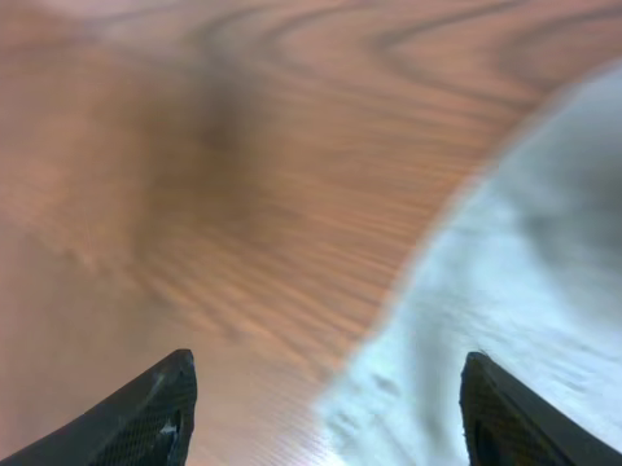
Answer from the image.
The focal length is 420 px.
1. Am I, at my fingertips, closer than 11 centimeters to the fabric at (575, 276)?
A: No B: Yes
A
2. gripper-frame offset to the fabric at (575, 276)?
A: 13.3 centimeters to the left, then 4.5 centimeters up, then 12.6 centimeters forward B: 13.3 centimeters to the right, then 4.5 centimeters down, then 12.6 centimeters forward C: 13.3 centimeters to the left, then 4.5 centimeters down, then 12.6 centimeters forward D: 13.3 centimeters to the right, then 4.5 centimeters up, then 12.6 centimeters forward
B
